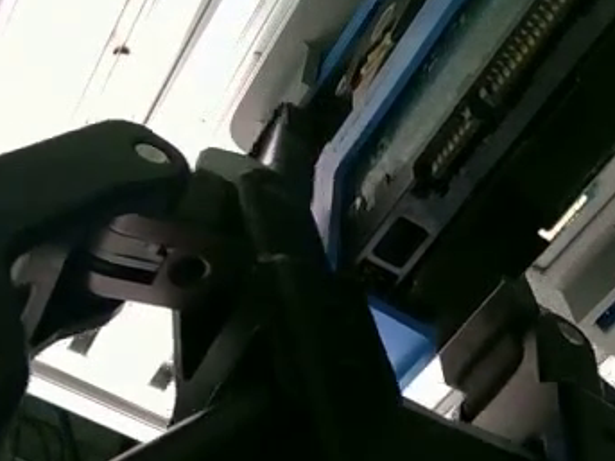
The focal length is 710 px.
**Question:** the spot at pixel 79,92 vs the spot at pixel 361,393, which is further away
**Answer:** the spot at pixel 79,92

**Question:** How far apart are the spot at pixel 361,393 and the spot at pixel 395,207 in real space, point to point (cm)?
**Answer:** 3.5 centimetres

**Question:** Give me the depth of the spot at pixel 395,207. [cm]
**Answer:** 10.8 centimetres

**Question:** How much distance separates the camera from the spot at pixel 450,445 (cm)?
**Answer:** 8.8 centimetres

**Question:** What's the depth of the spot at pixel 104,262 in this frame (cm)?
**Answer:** 10.4 centimetres

